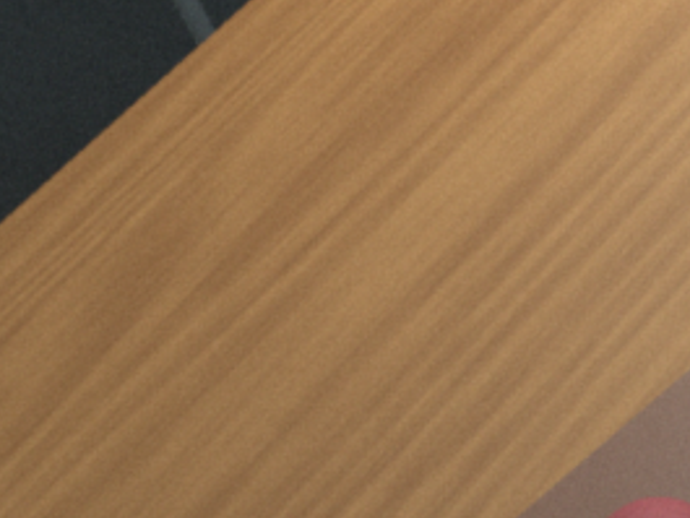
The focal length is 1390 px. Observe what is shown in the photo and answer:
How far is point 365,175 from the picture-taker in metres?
0.55

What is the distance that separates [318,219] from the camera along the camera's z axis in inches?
21.48

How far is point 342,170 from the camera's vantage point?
1.829 ft

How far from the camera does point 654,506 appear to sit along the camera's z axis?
38.6 centimetres
